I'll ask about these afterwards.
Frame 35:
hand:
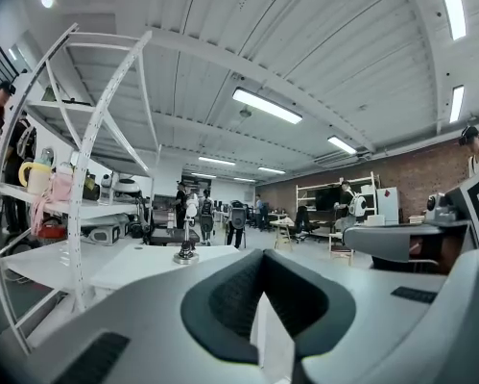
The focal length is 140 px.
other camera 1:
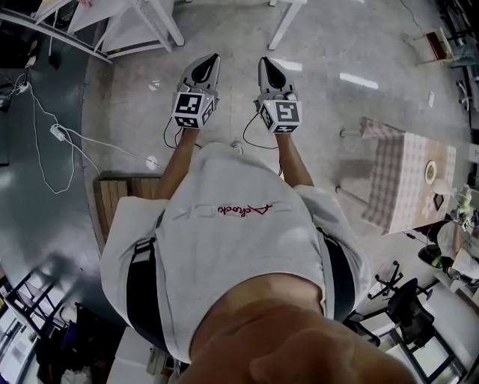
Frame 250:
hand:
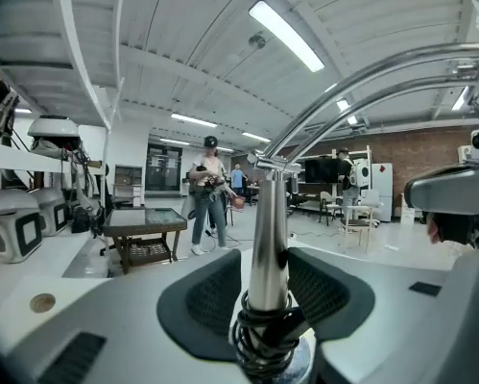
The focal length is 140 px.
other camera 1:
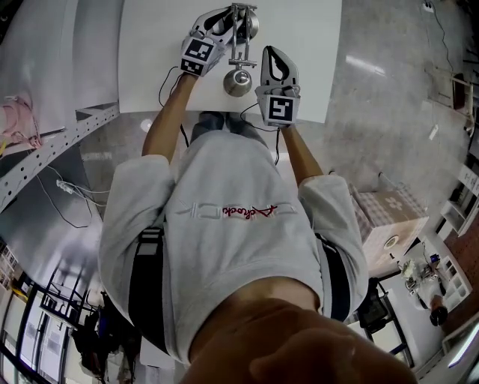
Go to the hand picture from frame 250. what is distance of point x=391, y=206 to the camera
roughly 2.36 metres
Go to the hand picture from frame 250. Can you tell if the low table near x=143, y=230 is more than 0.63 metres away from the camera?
yes
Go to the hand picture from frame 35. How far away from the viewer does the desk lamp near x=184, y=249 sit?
roughly 0.82 metres
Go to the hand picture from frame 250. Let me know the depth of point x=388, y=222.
roughly 2.47 metres
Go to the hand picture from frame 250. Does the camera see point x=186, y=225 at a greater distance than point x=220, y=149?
no
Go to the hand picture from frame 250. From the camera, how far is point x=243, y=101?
roughly 2.77 metres
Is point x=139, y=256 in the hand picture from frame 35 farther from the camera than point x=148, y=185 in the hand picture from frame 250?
no
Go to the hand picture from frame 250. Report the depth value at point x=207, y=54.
roughly 1.62 metres
